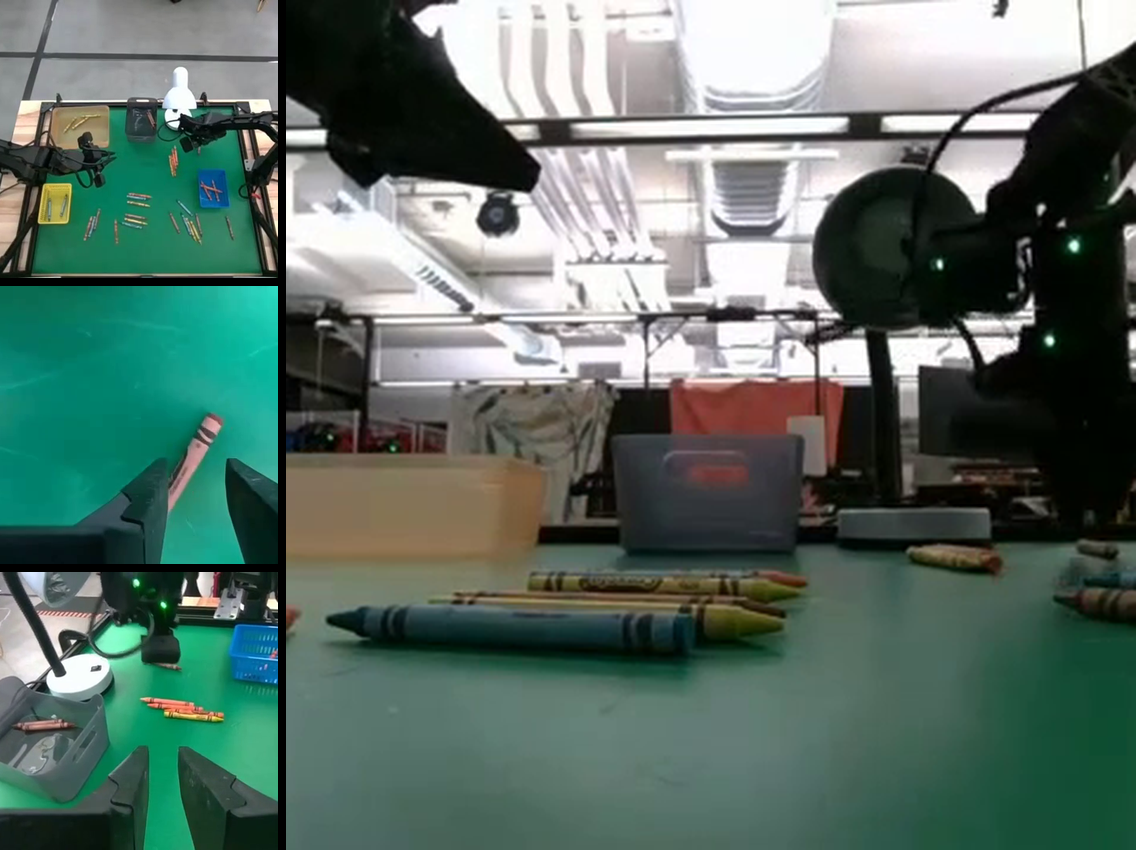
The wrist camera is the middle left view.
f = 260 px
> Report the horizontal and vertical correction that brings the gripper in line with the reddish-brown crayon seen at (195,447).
2 millimeters to the left / 4 millimeters up
